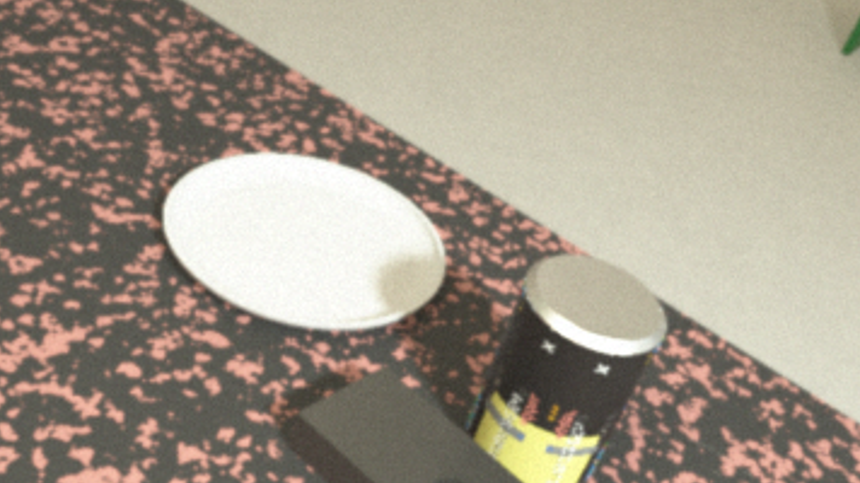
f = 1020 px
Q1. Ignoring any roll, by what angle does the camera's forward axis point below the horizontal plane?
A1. About 34°

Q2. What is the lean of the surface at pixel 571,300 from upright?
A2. About 90°

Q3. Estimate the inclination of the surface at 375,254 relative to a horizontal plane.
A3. About 0°

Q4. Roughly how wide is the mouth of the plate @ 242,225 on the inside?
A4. About 169 mm

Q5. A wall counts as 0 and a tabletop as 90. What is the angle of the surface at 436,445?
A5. About 90°

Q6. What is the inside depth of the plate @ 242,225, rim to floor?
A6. About 11 mm

